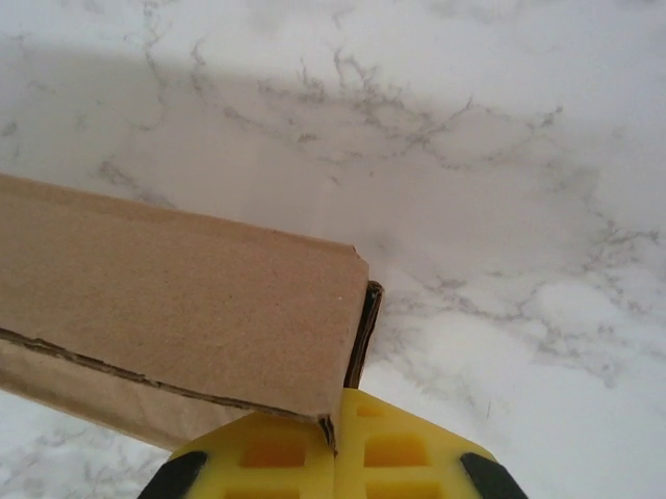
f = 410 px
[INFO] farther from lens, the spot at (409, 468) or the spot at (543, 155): The spot at (543, 155)
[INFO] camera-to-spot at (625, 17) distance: 0.251 m
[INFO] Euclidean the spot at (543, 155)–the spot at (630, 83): 0.068 m
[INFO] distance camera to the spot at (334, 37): 0.274 m
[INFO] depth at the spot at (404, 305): 0.252 m
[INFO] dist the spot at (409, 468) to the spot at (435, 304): 0.196 m
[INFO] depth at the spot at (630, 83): 0.247 m
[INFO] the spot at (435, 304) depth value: 0.250 m
